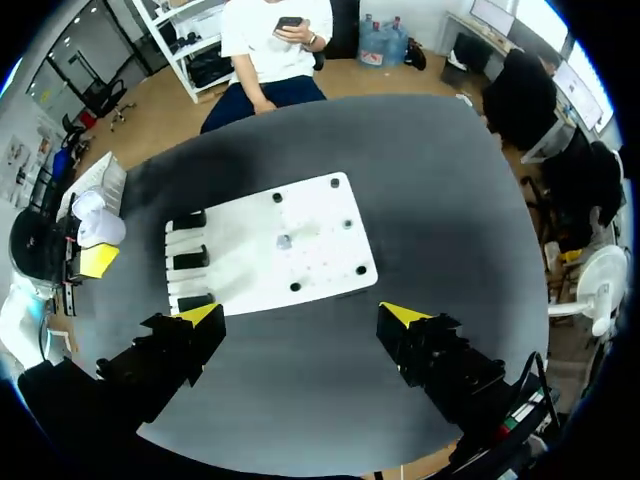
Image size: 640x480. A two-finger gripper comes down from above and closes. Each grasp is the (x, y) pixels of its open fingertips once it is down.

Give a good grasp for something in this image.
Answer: [[272, 246], [300, 240]]

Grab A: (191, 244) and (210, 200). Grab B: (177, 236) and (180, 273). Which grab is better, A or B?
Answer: A

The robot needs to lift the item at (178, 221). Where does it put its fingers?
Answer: [[192, 211], [194, 236]]

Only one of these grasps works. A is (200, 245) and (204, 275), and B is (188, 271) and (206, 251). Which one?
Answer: A

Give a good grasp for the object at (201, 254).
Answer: [[196, 247], [198, 276]]

